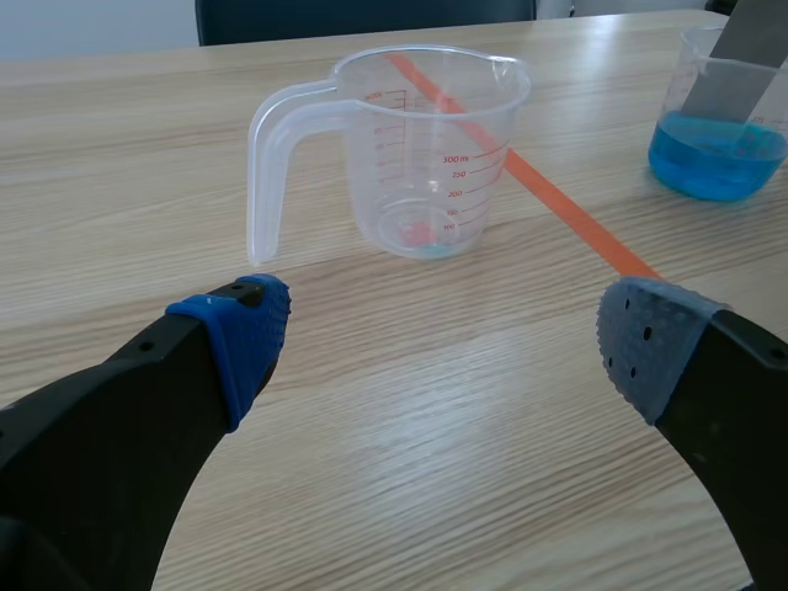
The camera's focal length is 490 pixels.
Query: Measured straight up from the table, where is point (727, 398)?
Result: around 9.8 centimetres
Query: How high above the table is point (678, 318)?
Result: around 10.1 centimetres
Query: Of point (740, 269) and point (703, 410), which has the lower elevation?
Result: point (740, 269)
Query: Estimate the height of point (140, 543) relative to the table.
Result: around 8.3 centimetres
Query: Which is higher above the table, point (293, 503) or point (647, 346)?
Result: point (647, 346)
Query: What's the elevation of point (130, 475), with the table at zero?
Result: around 9.3 centimetres
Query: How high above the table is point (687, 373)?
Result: around 9.4 centimetres
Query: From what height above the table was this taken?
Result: around 16.5 centimetres
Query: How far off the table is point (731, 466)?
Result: around 8.9 centimetres
